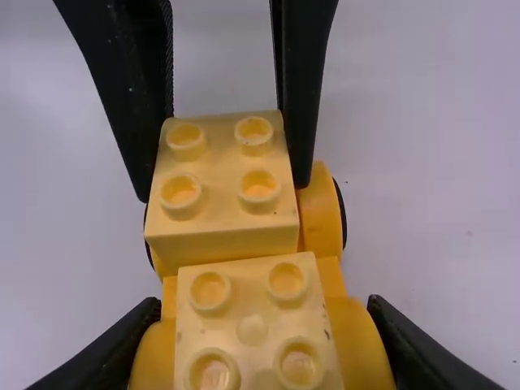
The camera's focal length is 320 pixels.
Depth aside, aligning with the yellow block seen at 223,205 needs a move of 0.9 cm left and 4.2 cm up.
